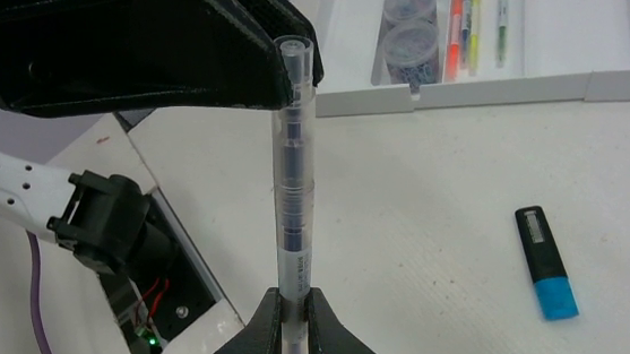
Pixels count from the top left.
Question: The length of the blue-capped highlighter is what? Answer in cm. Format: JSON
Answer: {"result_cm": 10.4}

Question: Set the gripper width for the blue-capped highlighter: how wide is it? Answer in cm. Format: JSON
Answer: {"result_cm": 2.6}

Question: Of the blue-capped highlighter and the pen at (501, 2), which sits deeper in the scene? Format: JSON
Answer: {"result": "pen"}

